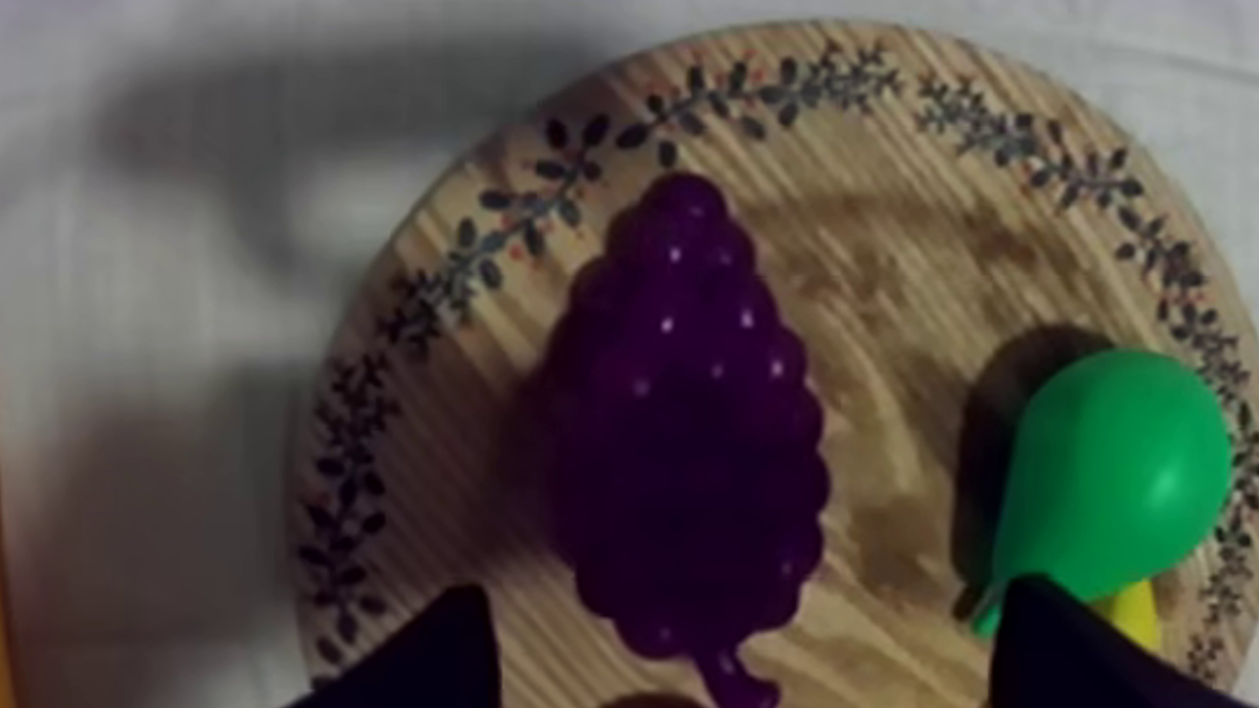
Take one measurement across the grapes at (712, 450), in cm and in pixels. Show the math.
True size ≈ 7.2 cm
Endpoints: (549, 532), (817, 398)
Apparent size = √((817 - 549)² + (532 - 398)²) = 300 px
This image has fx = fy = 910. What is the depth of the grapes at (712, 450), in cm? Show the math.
Distance = focal length · true size / apparent size = 910 · 7.2 / 300 = 21.8 cm
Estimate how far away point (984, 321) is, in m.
0.268
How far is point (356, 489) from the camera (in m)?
0.230
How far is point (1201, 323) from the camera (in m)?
0.274
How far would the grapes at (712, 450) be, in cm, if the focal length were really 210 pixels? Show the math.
Distance = focal length · true size / apparent size = 210 · 7.2 / 300 = 5.0 cm
